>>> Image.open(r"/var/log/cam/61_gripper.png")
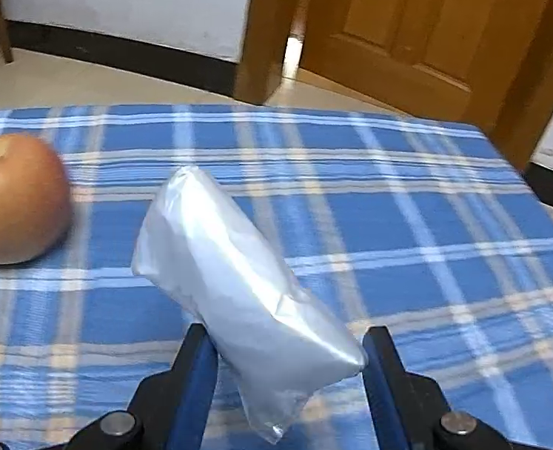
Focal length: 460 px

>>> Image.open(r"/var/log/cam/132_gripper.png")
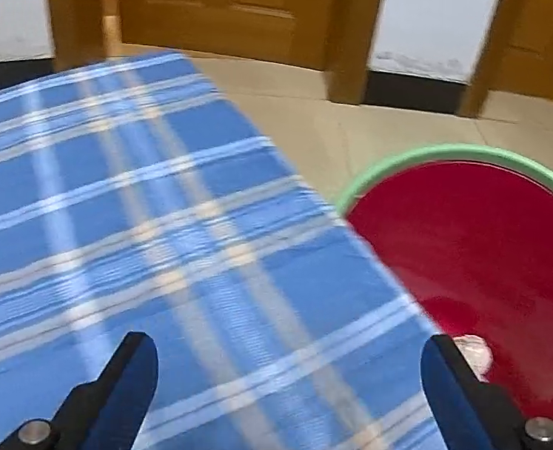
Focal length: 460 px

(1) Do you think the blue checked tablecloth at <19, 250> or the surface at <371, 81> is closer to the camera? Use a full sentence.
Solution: Between the blue checked tablecloth at <19, 250> and the surface at <371, 81>, the one more in the foreground is the blue checked tablecloth at <19, 250>.
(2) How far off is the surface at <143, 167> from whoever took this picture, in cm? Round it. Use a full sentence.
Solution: Relative to the camera, the surface at <143, 167> sits at a depth of 28cm.
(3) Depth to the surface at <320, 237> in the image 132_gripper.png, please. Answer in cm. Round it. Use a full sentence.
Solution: The surface at <320, 237> in the image 132_gripper.png lies at roughly 25cm from the camera.
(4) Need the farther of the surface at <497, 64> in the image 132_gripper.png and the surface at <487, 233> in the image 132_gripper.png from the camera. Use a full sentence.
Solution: Comparing how far the surface at <497, 64> in the image 132_gripper.png and the surface at <487, 233> in the image 132_gripper.png are from the camera, the farther is the surface at <497, 64> in the image 132_gripper.png.
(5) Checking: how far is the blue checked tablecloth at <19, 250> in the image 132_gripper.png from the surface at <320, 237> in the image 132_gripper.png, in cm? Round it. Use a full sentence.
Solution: Measured point to point, the blue checked tablecloth at <19, 250> in the image 132_gripper.png and the surface at <320, 237> in the image 132_gripper.png are 17cm apart.
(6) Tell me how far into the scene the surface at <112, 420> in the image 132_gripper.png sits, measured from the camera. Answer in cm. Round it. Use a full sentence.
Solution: The depth of the surface at <112, 420> in the image 132_gripper.png is 9cm.
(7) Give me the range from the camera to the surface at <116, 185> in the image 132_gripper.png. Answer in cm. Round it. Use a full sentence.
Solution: The surface at <116, 185> in the image 132_gripper.png is at a depth of 27cm.
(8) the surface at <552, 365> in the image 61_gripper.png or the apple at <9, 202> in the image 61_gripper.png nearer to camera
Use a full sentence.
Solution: Out of the surface at <552, 365> in the image 61_gripper.png and the apple at <9, 202> in the image 61_gripper.png, closest to the camera is the apple at <9, 202> in the image 61_gripper.png.
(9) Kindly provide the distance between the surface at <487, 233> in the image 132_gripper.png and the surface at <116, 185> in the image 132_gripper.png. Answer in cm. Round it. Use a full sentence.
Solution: Measured in 3D, the distance from the surface at <487, 233> in the image 132_gripper.png to the surface at <116, 185> in the image 132_gripper.png is 32cm.
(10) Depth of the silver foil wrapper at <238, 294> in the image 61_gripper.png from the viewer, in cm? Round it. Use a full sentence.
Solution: The range from the camera to the silver foil wrapper at <238, 294> in the image 61_gripper.png is 11cm.
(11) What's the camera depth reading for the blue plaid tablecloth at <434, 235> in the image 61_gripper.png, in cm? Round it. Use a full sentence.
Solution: From where the picture was taken, the blue plaid tablecloth at <434, 235> in the image 61_gripper.png is about 30cm away.
